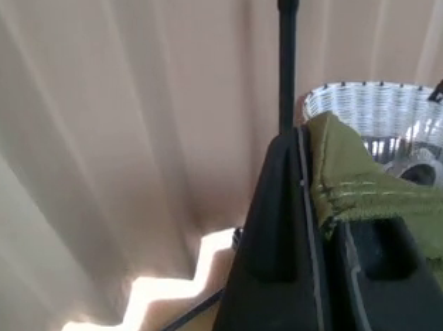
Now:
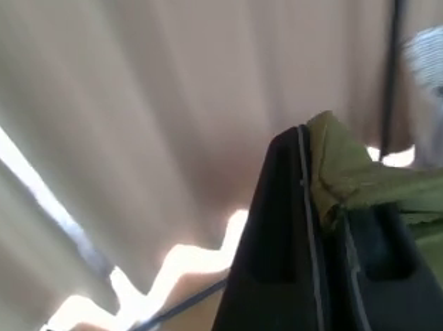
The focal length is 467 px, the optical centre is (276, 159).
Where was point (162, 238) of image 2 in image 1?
[50, 317]
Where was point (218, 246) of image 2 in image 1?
[119, 320]
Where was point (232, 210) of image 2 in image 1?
[134, 275]
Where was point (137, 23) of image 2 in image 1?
[6, 92]
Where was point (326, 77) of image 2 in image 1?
[225, 135]
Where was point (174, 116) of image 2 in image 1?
[57, 188]
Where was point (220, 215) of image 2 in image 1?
[119, 283]
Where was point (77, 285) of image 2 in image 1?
out of view
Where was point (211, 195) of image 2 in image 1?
[107, 260]
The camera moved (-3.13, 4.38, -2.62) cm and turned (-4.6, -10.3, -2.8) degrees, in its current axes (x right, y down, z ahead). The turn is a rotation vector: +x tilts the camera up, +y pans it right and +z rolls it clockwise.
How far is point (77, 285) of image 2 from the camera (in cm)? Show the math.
Match in image 1: out of view, so can't triangulate
Depth by eye ≈ 95.0 cm
